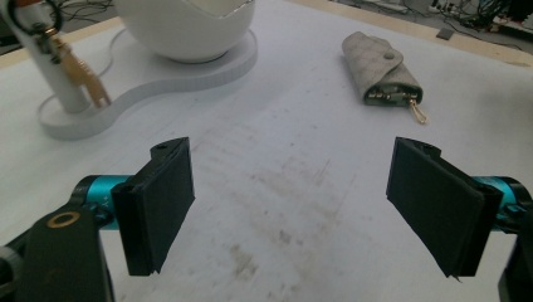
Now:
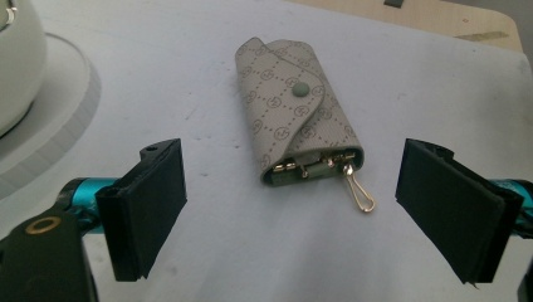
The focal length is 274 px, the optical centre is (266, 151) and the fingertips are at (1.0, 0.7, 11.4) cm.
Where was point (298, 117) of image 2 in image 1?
[388, 66]
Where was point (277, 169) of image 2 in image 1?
[370, 95]
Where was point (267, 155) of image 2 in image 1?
[370, 80]
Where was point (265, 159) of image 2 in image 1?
[369, 82]
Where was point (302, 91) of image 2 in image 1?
[390, 56]
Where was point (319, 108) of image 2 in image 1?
[398, 67]
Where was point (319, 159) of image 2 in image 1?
[397, 90]
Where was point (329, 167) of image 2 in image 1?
[402, 97]
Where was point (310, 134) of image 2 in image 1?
[394, 76]
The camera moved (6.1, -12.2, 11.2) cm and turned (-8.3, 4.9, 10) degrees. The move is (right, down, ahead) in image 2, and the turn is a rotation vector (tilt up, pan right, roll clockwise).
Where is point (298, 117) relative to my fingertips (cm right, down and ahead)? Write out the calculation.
Same point in image 1: (388, 66)
Lens distortion: small
Without the rotation = (388, 66) rotated by (8.3, -4.9, -10) degrees = (347, 5)
Parallax in y = 5 - 117 = -112 px
Pixels from centre = 5 - 151 = -146 px
Depth = (focal length * move down - pixels from centre * move ahead) / parallax = (274 * (-12.2) - (-146) * 11.2) / (-112) = (-3342.8 - (-1635.2)) / (-112) = -1707.6 / (-112) = 15.2 cm
Right of the camera = (x - centre x) * depth / focal length = (298 - 266) * 15.2 / 274 = 1.8 cm
Down from the camera = (y - centre y) * depth / focal length = (117 - 151) * 15.2 / 274 = -1.9 cm
From the fingertips = (right, down, depth) - fingertips = (1.8, -1.9, 15.2) - (1.0, 0.7, 11.4) = (0.8, -2.6, 3.8) cm
Between the fingers? no
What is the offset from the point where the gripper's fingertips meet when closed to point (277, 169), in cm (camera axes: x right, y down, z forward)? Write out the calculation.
Same point in image 1: (370, 95)
Lens distortion: small
Without the rotation = (370, 95) rotated by (8.3, -4.9, -10) degrees = (333, 39)
Parallax in y = 39 - 169 = -130 px
Pixels from centre = 39 - 151 = -112 px
Depth = (focal length * move down - pixels from centre * move ahead) / parallax = (274 * (-12.2) - (-112) * 11.2) / (-130) = (-3342.8 - (-1254.4)) / (-130) = -2088.4 / (-130) = 16.1 cm
Right of the camera = (x - centre x) * depth / focal length = (277 - 266) * 16.1 / 274 = 0.6 cm
Down from the camera = (y - centre y) * depth / focal length = (169 - 151) * 16.1 / 274 = 1.1 cm
From the fingertips = (right, down, depth) - fingertips = (0.6, 1.1, 16.1) - (1.0, 0.7, 11.4) = (-0.4, 0.4, 4.7) cm
Between the fingers? no
